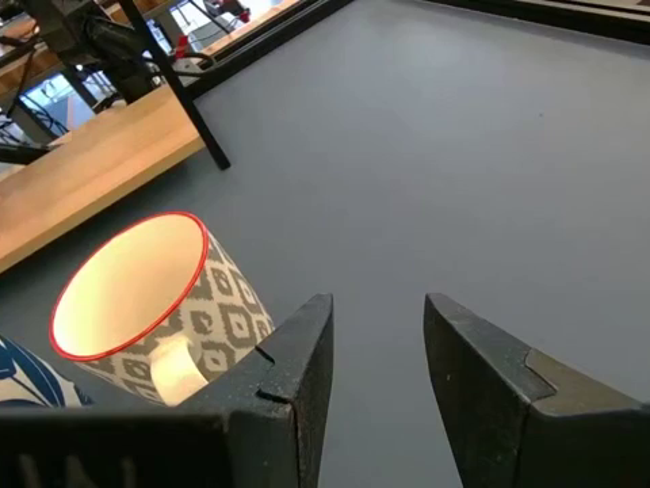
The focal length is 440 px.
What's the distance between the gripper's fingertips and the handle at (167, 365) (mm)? 113
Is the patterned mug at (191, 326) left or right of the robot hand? left
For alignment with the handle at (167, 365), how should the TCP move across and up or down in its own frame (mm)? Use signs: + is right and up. [-85, -52]
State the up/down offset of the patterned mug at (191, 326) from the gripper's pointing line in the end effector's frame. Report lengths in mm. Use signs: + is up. -41
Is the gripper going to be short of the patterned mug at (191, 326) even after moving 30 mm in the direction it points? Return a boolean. True
